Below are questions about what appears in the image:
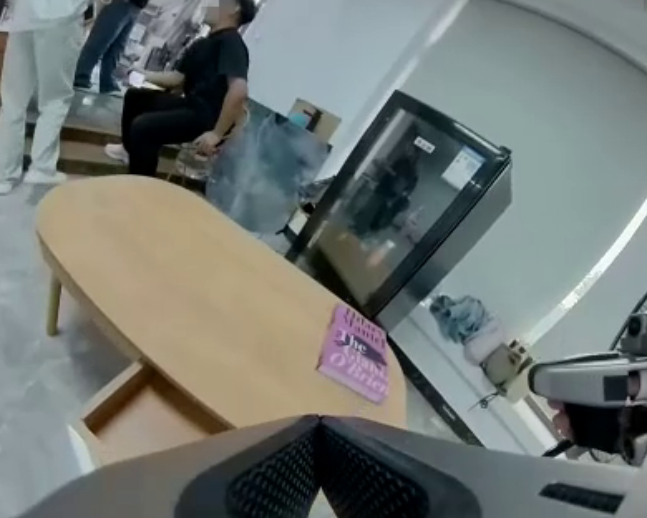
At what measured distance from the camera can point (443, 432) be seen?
3.667 feet

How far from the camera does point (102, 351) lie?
14.92 inches

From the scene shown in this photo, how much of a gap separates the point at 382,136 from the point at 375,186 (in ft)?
0.502

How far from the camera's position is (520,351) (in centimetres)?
109.8

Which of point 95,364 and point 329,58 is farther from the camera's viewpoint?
point 329,58

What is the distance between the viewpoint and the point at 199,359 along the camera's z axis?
1.117 feet

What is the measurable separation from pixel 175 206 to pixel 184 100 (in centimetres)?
90.4

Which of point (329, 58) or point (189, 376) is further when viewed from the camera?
point (329, 58)

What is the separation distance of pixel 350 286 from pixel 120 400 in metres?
0.680

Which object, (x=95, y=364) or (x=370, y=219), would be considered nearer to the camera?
(x=95, y=364)

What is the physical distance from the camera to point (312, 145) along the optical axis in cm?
161.9

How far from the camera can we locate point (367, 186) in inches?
29.88

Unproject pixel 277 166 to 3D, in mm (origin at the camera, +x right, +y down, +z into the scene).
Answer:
(-291, -596, 1578)

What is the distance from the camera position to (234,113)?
116.1cm

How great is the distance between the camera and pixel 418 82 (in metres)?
1.596

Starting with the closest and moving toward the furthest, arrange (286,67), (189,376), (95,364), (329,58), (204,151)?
(189,376) < (95,364) < (204,151) < (329,58) < (286,67)

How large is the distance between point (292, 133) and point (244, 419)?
153.6 centimetres

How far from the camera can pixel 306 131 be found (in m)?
1.517

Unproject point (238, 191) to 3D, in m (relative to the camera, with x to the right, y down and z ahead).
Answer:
(-0.549, -0.442, 1.574)

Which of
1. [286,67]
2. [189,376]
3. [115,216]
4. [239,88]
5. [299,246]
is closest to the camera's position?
[189,376]

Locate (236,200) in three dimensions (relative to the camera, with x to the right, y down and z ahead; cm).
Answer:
(-56.2, -39.0, 158.3)

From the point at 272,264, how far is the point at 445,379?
1195 millimetres

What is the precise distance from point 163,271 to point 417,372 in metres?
1.415
